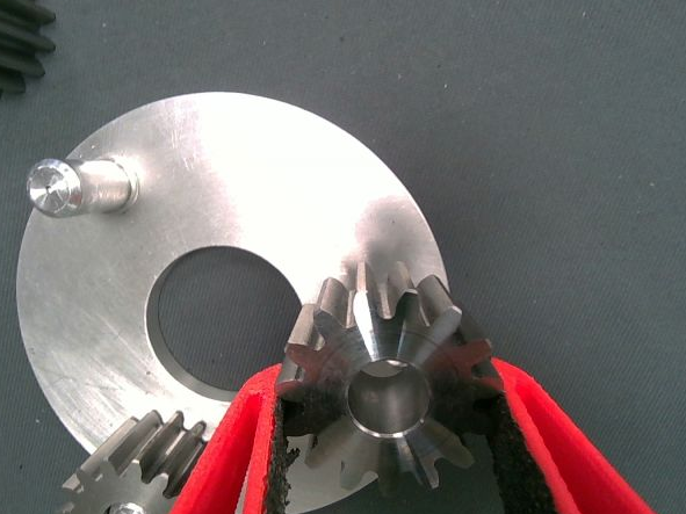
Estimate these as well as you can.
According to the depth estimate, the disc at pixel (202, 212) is 13.3 centimetres from the camera.
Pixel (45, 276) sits 14.2 centimetres from the camera.
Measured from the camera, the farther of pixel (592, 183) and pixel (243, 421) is pixel (592, 183).
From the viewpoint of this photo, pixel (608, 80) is 12.5 centimetres away.
